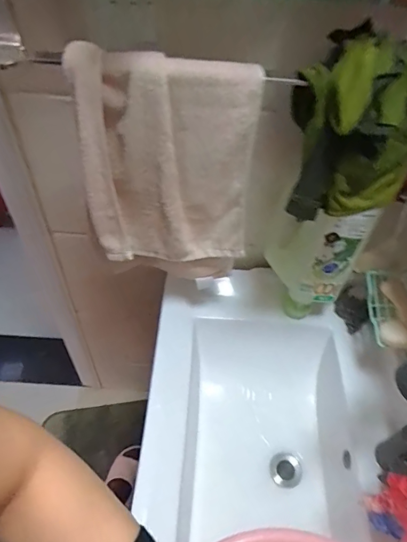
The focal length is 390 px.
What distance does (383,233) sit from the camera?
63.3 cm

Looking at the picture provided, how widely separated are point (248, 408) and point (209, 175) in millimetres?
528

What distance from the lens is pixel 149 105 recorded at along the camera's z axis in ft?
1.402

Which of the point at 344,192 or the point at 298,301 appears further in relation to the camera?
the point at 298,301

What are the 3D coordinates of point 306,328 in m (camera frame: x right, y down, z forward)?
(0.215, 0.120, 0.806)

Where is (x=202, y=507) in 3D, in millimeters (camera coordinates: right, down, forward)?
(-2, 478, 783)

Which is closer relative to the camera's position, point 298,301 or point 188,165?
point 188,165

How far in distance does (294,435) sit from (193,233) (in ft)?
1.555

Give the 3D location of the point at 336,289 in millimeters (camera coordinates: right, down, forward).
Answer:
(248, 35, 722)

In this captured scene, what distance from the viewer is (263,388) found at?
81.9 cm

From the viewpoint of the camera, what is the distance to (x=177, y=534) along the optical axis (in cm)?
57.7

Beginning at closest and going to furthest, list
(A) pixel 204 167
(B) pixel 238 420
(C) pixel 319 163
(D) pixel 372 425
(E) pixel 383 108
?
(E) pixel 383 108 < (C) pixel 319 163 < (A) pixel 204 167 < (D) pixel 372 425 < (B) pixel 238 420

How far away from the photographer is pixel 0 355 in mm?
1691

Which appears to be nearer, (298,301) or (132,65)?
(132,65)

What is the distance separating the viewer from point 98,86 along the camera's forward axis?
1.347ft

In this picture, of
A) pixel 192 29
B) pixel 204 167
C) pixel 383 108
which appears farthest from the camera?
pixel 192 29

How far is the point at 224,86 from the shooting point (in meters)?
0.419

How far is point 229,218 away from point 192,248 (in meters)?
0.085

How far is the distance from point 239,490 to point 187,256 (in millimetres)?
503

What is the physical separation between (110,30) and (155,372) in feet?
1.679

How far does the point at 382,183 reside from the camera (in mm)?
433

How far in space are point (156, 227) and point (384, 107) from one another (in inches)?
12.91

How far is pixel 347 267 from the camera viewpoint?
69.0 cm
